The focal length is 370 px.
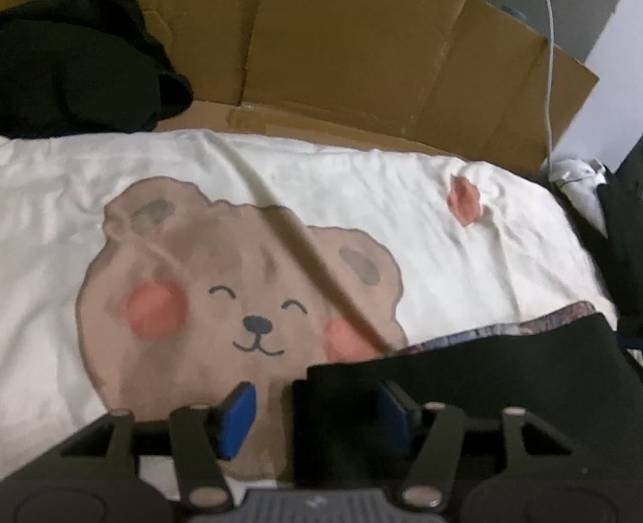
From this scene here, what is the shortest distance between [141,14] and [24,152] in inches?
8.16

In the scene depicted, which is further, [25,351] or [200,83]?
[200,83]

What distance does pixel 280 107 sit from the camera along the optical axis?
0.409 meters

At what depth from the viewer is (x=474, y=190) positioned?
36.1cm

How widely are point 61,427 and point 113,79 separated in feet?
0.987

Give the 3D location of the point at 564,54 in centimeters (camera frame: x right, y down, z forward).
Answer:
(30.4, -27.3, 32.9)

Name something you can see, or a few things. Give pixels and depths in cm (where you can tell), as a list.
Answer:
- white bear-print bedsheet [24, 231]: 18.0 cm
- folded black garment [490, 375]
- crumpled black garment [58, 64]: 23.2 cm

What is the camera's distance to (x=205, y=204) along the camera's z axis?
0.237 meters

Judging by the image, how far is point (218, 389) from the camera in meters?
0.164

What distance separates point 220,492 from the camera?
5.6 cm

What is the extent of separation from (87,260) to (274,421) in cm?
14.2

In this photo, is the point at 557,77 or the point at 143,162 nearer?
the point at 143,162

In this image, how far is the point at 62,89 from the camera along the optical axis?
0.241 metres

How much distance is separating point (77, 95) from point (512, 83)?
47.9 centimetres

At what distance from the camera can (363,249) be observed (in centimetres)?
25.6

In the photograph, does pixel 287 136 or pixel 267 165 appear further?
pixel 287 136

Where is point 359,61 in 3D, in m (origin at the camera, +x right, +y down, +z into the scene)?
(0.043, -0.230, 0.372)

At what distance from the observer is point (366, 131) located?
1.432ft
